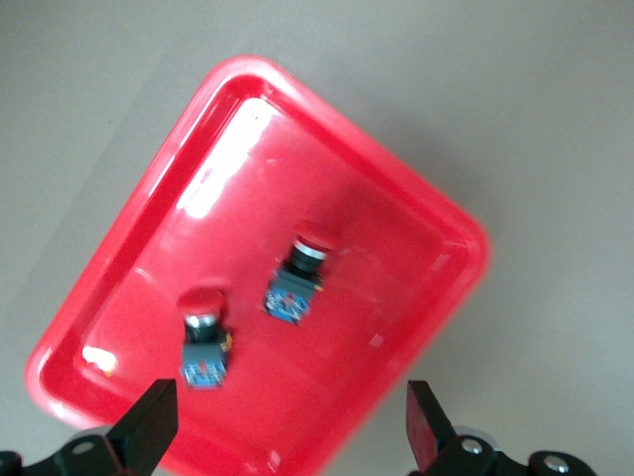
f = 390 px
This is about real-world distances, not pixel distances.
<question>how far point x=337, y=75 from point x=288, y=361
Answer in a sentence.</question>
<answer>It's about 24 cm.</answer>
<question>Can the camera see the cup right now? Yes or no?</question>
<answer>No.</answer>
